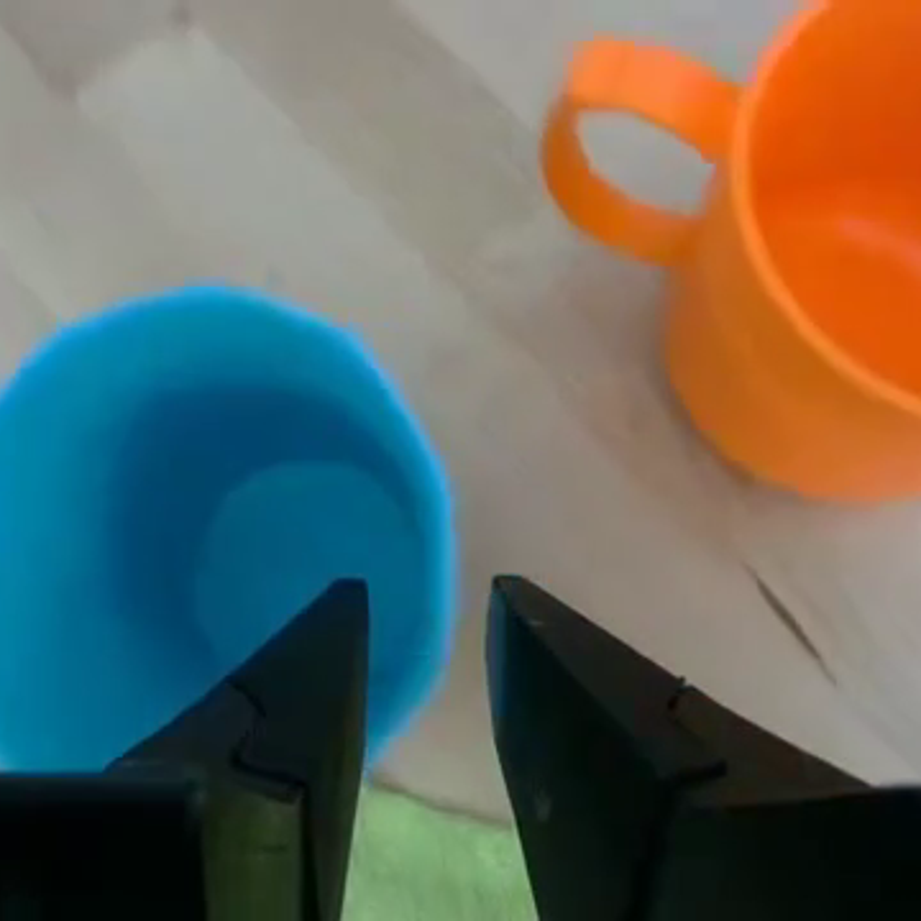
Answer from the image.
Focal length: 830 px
forward distance from fingertips along the tool axis to the blue mug @ column 198, row 472: 3.6 in
the green cloth @ column 436, row 865 ahead of fingertips along the approach axis: 2.5 in
the handle @ column 645, row 80 separation from fingertips: 4.2 in
